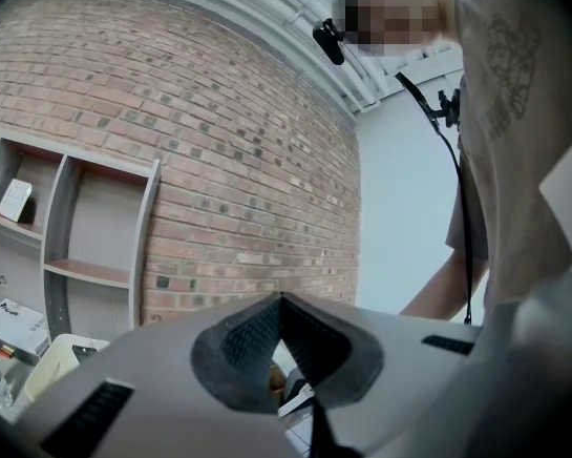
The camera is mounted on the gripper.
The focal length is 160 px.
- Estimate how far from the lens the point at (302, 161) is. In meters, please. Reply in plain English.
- It's roughly 0.866 m from the lens.
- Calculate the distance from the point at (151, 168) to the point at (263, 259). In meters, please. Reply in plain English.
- My estimate is 0.557 m.
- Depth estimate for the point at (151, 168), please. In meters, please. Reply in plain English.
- Its depth is about 0.403 m.
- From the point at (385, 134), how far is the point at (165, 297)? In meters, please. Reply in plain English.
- It comes to 1.944 m.
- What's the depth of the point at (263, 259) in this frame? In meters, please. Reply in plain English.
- 0.687 m or so.
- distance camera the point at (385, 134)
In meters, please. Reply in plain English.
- Estimated at 1.240 m.
